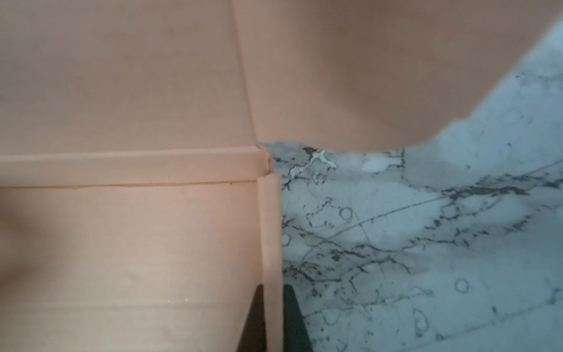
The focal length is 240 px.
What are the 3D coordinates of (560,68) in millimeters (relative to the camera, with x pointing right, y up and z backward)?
(127, 45, -109)

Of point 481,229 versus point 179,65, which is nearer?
point 179,65

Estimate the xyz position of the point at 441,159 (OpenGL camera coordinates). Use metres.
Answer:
(0.072, 0.007, -0.110)

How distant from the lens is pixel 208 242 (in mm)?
110

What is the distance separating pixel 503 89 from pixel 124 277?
0.615 feet

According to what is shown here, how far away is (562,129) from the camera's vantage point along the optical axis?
0.108 m

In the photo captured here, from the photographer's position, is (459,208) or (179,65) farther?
(459,208)

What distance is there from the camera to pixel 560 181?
106 millimetres

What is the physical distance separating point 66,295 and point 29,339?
0.022 meters

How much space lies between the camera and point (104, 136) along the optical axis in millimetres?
65

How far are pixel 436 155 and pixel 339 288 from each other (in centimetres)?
7.0

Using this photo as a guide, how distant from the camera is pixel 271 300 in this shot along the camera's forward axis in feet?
0.262

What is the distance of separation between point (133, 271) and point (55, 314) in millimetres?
37

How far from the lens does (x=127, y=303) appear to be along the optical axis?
0.107m

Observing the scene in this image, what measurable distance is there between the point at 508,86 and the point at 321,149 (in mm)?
89

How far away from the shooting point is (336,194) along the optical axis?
0.112m

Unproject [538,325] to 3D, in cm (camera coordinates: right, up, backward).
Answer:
(10.5, -5.7, -10.3)

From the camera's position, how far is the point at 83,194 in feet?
0.361

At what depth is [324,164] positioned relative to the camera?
0.372ft

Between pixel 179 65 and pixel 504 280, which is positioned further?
pixel 504 280

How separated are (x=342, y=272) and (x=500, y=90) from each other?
0.105m
